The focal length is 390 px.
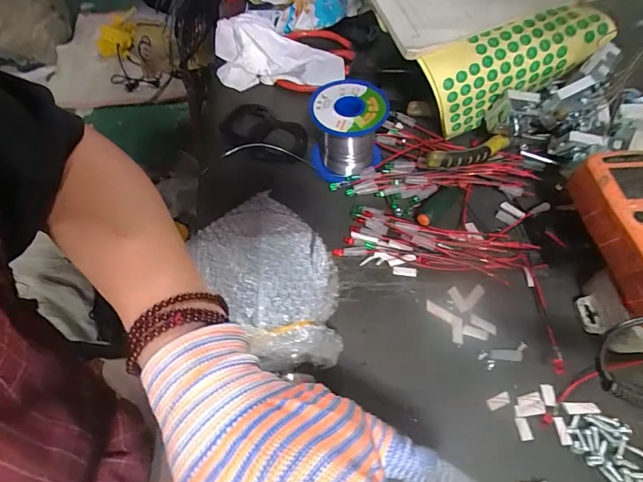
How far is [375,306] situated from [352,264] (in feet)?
0.134

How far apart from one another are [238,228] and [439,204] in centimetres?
17.1

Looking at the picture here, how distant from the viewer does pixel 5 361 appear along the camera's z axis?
0.193m

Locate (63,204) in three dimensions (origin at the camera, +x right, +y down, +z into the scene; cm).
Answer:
(-15.9, -2.2, 23.8)

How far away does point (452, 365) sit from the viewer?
0.268 meters

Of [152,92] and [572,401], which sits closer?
[572,401]

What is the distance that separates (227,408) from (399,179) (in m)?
0.249

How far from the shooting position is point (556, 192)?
0.341 metres

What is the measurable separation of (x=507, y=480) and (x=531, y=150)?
291 mm

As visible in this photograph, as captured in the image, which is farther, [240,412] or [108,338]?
[108,338]

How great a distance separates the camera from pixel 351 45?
1.569 ft

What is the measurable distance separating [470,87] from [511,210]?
0.371 ft

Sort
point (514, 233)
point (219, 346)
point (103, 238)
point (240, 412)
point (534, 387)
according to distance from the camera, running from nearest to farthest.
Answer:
point (240, 412)
point (219, 346)
point (103, 238)
point (534, 387)
point (514, 233)

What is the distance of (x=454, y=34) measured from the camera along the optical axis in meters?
0.332

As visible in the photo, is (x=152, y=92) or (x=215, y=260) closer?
(x=215, y=260)

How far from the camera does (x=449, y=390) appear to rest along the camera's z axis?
26.0 cm

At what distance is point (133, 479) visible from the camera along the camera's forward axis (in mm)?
288

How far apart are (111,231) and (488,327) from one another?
0.854 ft

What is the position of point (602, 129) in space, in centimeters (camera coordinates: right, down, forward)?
(24.2, -9.6, 33.3)

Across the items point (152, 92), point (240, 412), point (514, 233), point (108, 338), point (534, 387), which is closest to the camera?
point (240, 412)

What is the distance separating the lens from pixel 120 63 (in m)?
1.796

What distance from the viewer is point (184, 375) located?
0.564 ft

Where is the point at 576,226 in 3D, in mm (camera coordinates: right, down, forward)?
(216, -12, 328)
